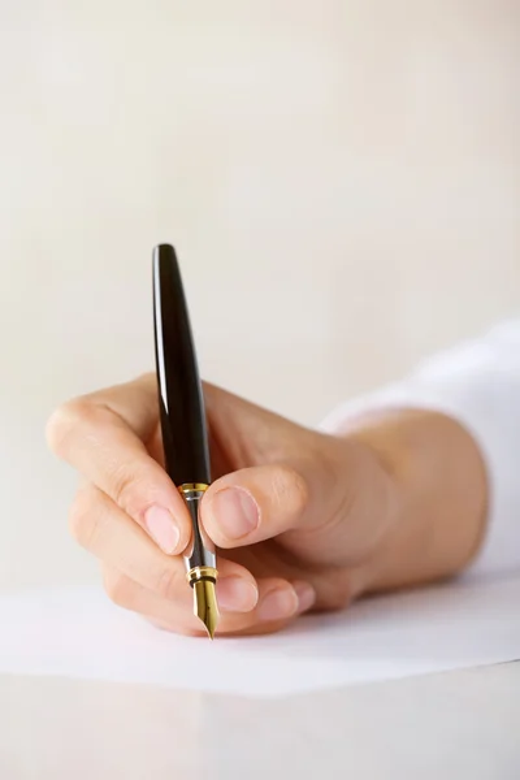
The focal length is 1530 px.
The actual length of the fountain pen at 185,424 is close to 125 mm.
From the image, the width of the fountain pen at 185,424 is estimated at 14 mm.
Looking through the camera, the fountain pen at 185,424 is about 483 mm away.
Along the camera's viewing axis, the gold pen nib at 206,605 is 439 mm out.
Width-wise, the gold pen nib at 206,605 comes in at 6 mm.
